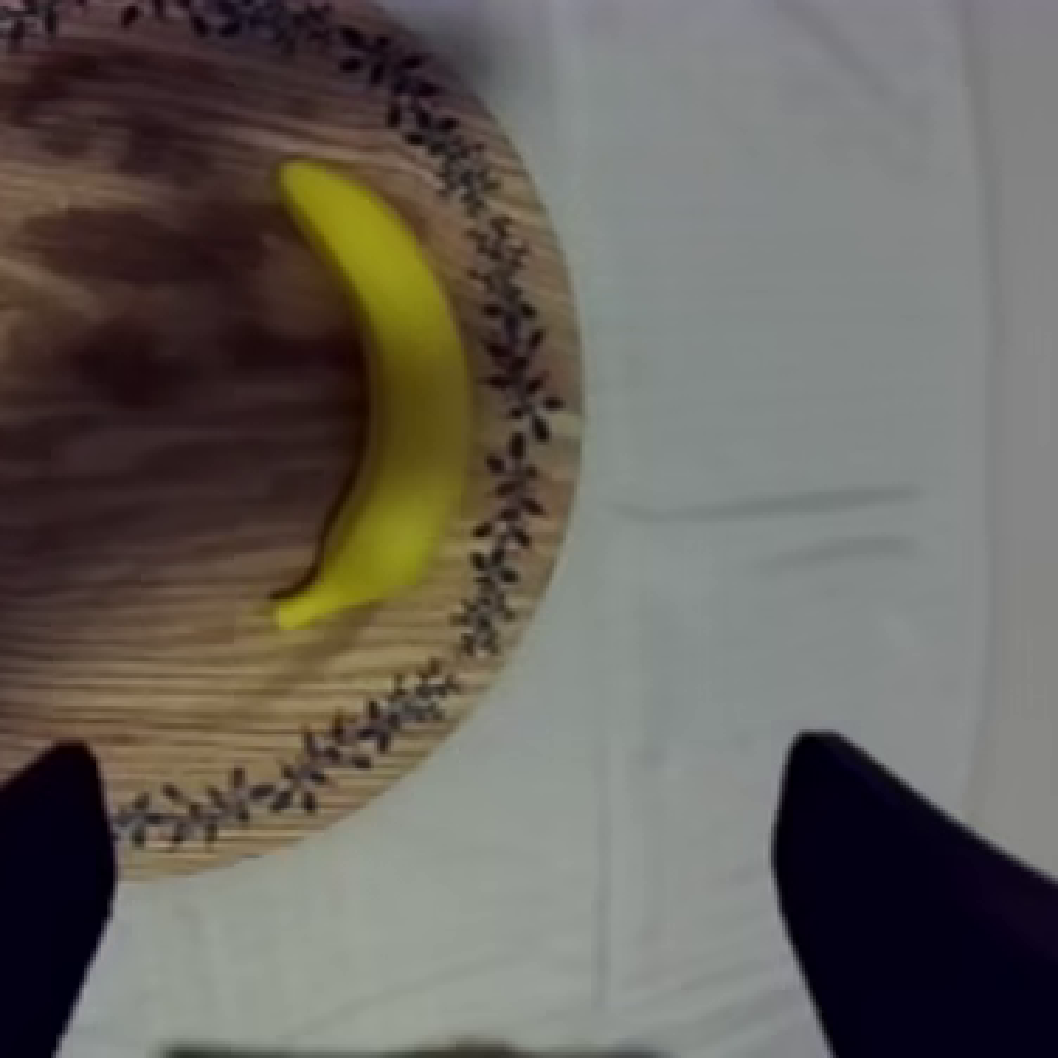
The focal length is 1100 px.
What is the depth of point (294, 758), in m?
0.36
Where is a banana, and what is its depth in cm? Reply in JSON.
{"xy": [409, 395], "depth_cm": 32.8}
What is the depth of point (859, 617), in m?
0.45
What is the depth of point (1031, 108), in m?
0.43
